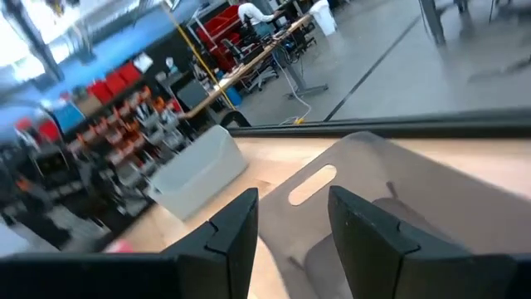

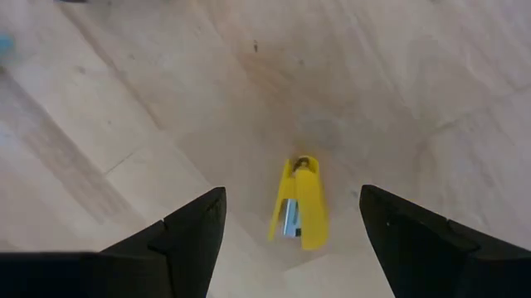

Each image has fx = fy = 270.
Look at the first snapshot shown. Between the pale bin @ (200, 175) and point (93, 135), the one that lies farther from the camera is point (93, 135).
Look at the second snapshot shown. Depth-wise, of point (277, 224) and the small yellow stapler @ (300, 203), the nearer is the small yellow stapler @ (300, 203).
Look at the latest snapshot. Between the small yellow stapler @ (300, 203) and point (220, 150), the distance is 0.04 metres.
